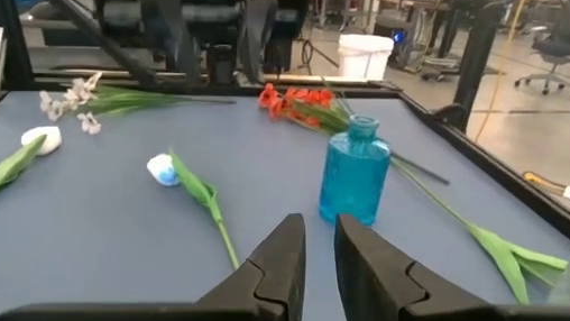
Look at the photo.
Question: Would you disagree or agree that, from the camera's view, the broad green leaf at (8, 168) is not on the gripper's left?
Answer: Disagree.

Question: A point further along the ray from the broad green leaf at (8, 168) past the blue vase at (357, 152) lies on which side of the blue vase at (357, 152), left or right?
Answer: Right.

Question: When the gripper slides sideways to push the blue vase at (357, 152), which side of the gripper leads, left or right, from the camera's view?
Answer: Right.

